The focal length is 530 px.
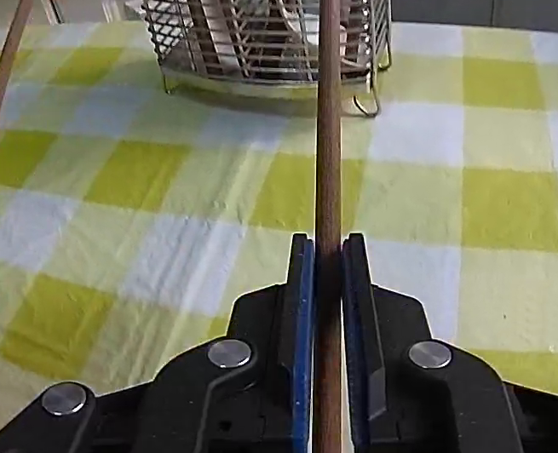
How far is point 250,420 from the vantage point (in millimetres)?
76

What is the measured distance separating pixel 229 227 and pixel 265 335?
0.201m

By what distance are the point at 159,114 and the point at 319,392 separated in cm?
28.9

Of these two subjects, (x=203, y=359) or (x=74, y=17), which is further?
(x=74, y=17)

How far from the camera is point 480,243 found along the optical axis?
0.846 feet

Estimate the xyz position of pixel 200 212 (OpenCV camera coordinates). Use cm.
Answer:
(-4.5, -0.7, 30.1)

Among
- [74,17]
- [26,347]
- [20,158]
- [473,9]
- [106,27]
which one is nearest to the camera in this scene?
[26,347]

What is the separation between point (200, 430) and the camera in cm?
6.9

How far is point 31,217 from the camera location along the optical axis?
31.8 cm

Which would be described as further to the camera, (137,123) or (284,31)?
(137,123)

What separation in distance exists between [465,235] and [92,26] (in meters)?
0.408

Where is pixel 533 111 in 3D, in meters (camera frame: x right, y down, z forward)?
(0.168, -0.071, 0.311)

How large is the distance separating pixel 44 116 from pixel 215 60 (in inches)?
6.20

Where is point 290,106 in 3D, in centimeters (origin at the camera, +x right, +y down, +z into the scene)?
(0.8, -8.1, 35.0)

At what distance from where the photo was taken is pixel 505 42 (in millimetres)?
365

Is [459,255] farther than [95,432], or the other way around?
[459,255]

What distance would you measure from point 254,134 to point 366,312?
0.838 ft

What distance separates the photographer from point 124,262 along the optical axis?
285 millimetres

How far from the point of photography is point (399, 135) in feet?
1.039

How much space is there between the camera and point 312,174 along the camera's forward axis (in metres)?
0.308

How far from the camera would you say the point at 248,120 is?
13.67 inches

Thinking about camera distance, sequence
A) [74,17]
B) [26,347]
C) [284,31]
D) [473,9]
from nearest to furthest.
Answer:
[26,347] → [284,31] → [74,17] → [473,9]

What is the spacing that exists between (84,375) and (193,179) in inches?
5.40
